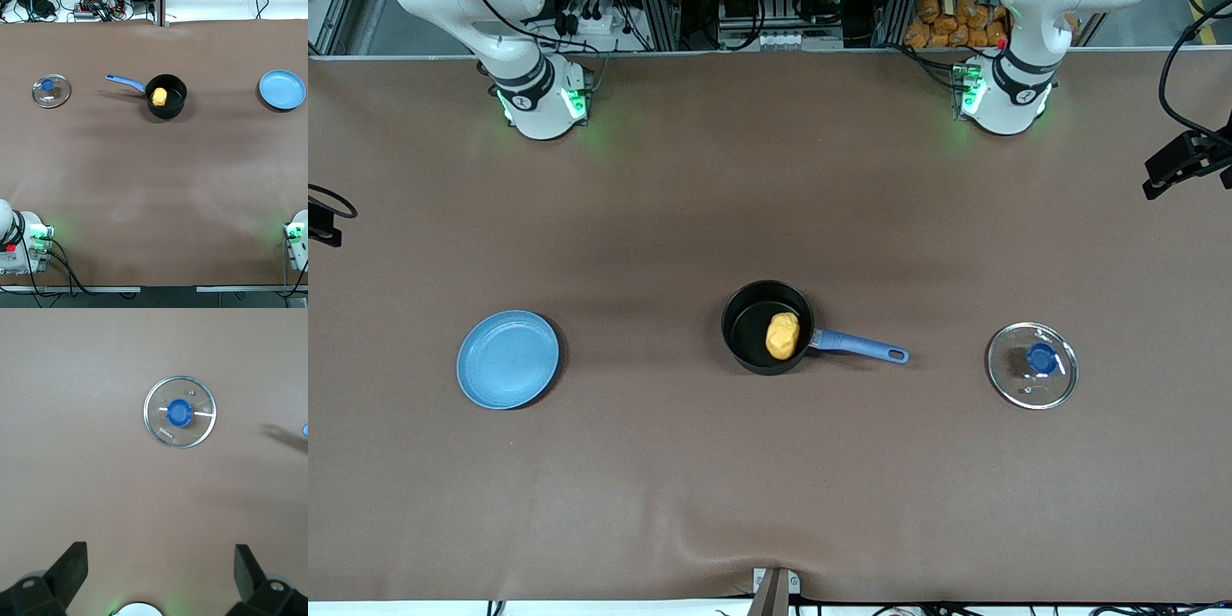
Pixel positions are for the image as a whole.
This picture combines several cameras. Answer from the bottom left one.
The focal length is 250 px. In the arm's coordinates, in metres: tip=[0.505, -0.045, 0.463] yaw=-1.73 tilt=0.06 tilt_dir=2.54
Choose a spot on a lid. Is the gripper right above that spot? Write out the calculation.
Lid: at (180, 411)
Where the gripper would land: (178, 461)
Gap right in the picture ≈ 0.009 m
Gap up in the picture ≈ 0.119 m
Picture right, in the arm's axes = (cos(yaw), sin(yaw)) = (cos(-1.73), sin(-1.73)) = (-0.159, -0.987)
Picture up, in the arm's axes = (-sin(yaw), cos(yaw)) = (0.987, -0.159)
Move = gap right × picture right + gap up × picture up = 0.009 × (-0.159, -0.987) + 0.119 × (0.987, -0.159) = (0.116, -0.028) m
New position = tip + move = (0.505, -0.045) + (0.116, -0.028) = (0.621, -0.073) m
Length of the move = √(0.116² + (-0.028)²) = 0.119 m
Lined up (within 0.02 m)? 0.119 ≥ 0.02, so no
